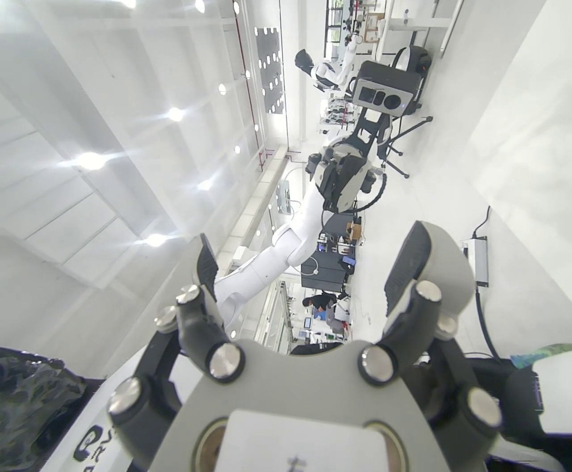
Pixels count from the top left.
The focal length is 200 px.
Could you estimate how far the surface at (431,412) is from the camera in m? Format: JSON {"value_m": 0.06}
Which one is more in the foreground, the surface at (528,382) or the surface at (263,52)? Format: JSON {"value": "surface at (528,382)"}
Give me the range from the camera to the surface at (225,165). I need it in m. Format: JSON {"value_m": 5.62}
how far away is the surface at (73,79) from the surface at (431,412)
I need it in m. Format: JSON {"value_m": 4.71}
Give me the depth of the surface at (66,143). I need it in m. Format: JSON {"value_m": 2.81}
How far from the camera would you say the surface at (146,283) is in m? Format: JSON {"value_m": 4.08}
